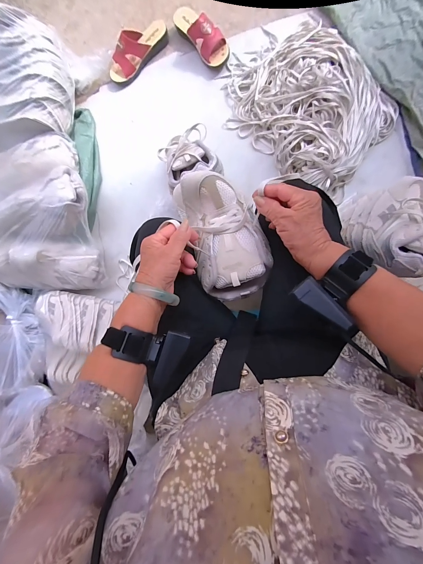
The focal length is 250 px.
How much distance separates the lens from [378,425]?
183mm

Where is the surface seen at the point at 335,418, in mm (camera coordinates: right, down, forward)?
(95, 104, 191)

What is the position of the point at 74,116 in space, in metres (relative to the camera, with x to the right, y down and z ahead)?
(-0.462, -0.561, 0.844)

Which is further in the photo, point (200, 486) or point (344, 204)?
point (344, 204)

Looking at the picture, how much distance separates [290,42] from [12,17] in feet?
2.694

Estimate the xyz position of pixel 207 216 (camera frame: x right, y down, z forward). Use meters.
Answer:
(-0.006, -0.103, 0.389)

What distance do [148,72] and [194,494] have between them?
1.103m

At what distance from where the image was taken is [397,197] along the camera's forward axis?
498 mm

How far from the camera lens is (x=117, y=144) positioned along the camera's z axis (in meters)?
0.850

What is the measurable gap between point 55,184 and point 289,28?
836 mm

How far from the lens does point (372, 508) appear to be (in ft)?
0.467

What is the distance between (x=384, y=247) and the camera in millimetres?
438

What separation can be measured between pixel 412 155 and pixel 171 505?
961 mm

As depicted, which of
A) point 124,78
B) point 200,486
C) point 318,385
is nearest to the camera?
point 200,486

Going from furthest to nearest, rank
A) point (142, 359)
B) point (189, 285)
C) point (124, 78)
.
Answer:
point (124, 78), point (189, 285), point (142, 359)

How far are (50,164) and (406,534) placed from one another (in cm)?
96.7

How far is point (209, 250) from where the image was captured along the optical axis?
376mm

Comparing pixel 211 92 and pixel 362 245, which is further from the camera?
pixel 211 92

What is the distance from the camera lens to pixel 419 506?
0.142 meters

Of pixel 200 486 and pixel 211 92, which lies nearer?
pixel 200 486

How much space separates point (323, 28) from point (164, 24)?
490 mm

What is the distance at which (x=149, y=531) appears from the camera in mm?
153

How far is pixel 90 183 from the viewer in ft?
2.739
